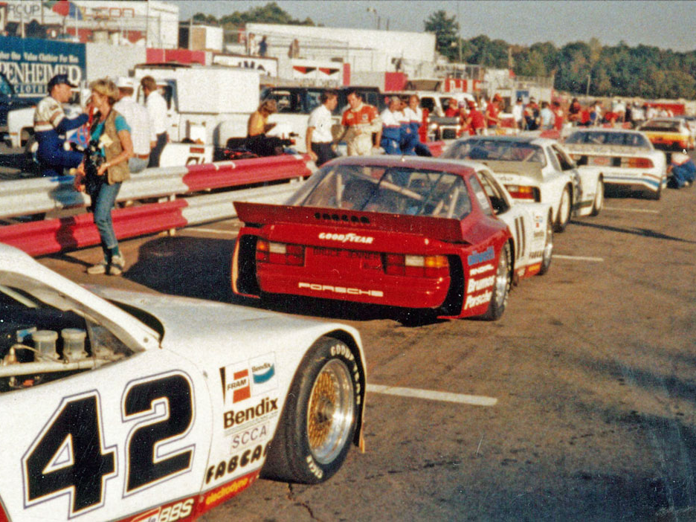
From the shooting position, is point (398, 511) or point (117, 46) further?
point (117, 46)

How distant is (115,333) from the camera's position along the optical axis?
9.92 feet

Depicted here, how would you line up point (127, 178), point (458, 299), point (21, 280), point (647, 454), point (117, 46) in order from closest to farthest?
point (21, 280), point (647, 454), point (458, 299), point (127, 178), point (117, 46)

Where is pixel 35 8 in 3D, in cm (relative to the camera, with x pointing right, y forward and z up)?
(-1612, 4426, 1301)

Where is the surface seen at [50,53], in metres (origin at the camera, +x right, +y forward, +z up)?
(-10.38, 29.99, 7.26)

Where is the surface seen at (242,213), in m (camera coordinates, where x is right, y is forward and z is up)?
(-0.80, 6.50, 0.36)

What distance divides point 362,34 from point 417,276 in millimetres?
71489

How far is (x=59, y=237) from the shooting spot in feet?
28.0

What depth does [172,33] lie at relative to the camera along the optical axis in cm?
4426

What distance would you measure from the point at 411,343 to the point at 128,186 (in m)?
4.65

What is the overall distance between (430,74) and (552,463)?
50.5 m

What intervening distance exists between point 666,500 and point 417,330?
3.17m

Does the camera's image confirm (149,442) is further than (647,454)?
No

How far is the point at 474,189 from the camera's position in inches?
279

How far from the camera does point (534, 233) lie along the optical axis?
8233 mm

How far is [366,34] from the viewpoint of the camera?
75.1 m

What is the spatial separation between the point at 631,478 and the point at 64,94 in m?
7.51

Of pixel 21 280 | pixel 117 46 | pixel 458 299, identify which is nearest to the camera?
pixel 21 280

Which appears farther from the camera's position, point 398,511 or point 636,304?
point 636,304

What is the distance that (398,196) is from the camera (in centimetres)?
696

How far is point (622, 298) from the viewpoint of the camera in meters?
8.26

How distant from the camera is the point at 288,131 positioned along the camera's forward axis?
19423 mm

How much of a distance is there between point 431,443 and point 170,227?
654cm
